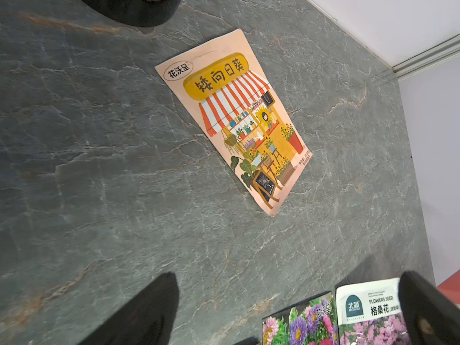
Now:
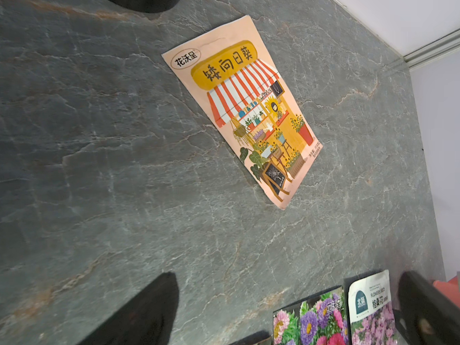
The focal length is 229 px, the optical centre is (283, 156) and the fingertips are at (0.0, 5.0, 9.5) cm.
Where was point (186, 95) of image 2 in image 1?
[178, 106]
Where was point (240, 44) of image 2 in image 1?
[231, 56]
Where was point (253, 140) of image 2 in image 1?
[244, 149]
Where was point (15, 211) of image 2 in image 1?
[7, 219]
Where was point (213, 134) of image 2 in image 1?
[204, 143]
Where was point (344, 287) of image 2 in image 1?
[334, 292]
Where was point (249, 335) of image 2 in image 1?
[238, 341]
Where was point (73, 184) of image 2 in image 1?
[66, 192]
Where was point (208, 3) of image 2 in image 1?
[201, 17]
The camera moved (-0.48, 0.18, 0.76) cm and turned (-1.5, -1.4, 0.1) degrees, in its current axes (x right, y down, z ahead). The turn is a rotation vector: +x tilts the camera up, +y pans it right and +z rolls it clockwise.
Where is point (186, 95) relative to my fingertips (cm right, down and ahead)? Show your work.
Match in image 1: (178, 106)
Lens distortion: small
Corrected for the turn = (178, 106) rotated by (1.5, 1.4, -0.1) degrees = (184, 100)
Disparity in y = 100 - 95 = 5 px, too small to triangulate
Depth by eye ≈ 19.8 cm
Right of the camera ≈ -8.4 cm
Down from the camera ≈ -4.9 cm
Offset = (right, down, depth) - fingertips = (-8.4, -4.9, 19.8) - (0.0, 5.0, 9.5) = (-8.4, -9.9, 10.3) cm
Between the fingers? no
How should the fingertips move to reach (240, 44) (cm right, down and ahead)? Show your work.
Match in image 1: (231, 56)
Lens distortion: small
Corrected for the turn = (231, 56) rotated by (1.5, 1.4, -0.1) degrees = (236, 49)
Disparity in y = 49 - 44 = 5 px, too small to triangulate
Depth by eye ≈ 24.5 cm
Right of the camera ≈ -4.7 cm
Down from the camera ≈ -11.2 cm
Offset = (right, down, depth) - fingertips = (-4.7, -11.2, 24.5) - (0.0, 5.0, 9.5) = (-4.7, -16.2, 15.0) cm
Between the fingers? no
